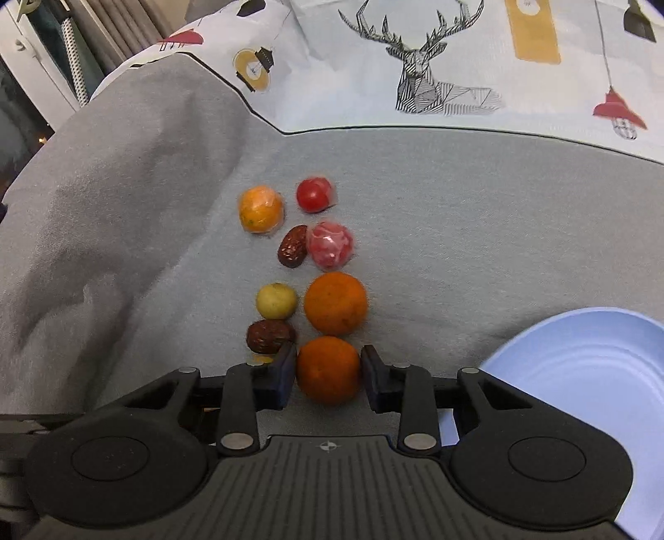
Calculate the distance from the surface at (562, 392) to the surface at (93, 96). Answer in millimeters. A rough figure will do.
Answer: 587
Depth estimate for the surface at (93, 96), please. Answer in millimeters. A rough figure will do.
Answer: 288
From the camera's point of view, which is nearer: the surface at (92, 214) or the surface at (562, 392)?
Answer: surface at (562, 392)
Quick one: depth of the surface at (503, 96)? Answer in millimeters. A rough figure will do.
Answer: 259
